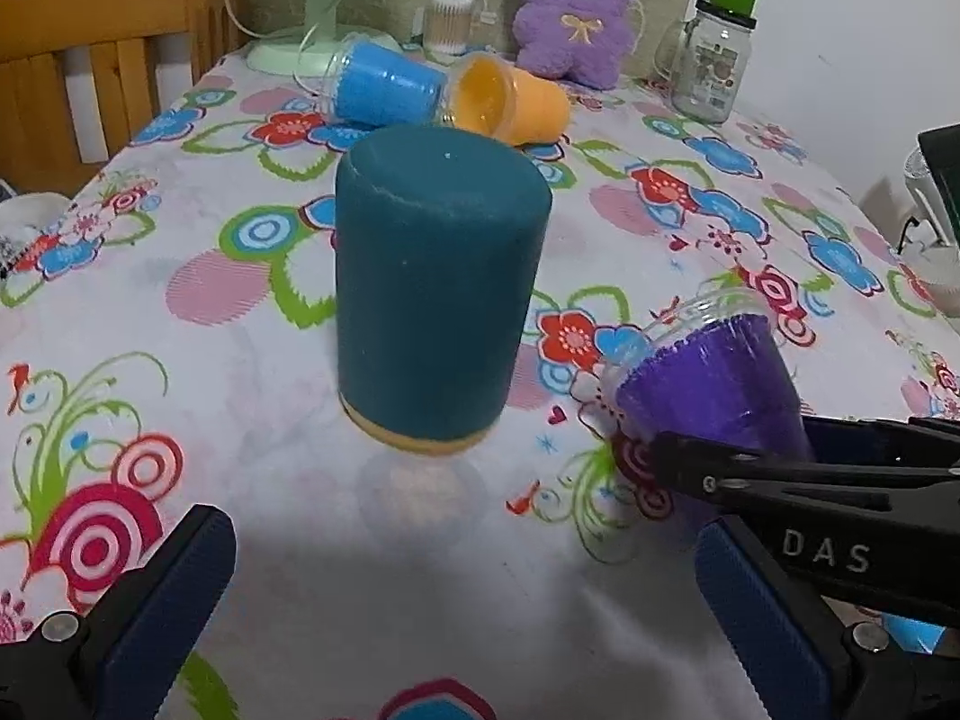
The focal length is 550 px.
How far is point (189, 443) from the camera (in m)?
0.194
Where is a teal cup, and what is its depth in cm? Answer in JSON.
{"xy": [435, 287], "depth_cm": 14.9}
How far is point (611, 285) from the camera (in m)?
0.297
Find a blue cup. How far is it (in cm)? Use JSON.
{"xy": [390, 85], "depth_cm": 37.1}
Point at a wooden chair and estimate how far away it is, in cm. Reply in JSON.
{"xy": [53, 76], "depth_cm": 55.9}
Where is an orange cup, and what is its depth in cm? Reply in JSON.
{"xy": [512, 98], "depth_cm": 35.2}
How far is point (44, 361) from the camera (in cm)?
20.7
